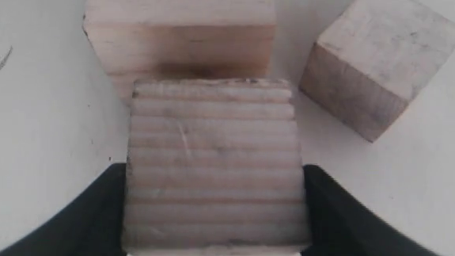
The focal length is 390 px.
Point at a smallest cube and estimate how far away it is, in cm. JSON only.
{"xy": [380, 59], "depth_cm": 13.4}
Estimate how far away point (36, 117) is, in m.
0.172
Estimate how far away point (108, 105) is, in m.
0.174
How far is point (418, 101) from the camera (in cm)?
16.8
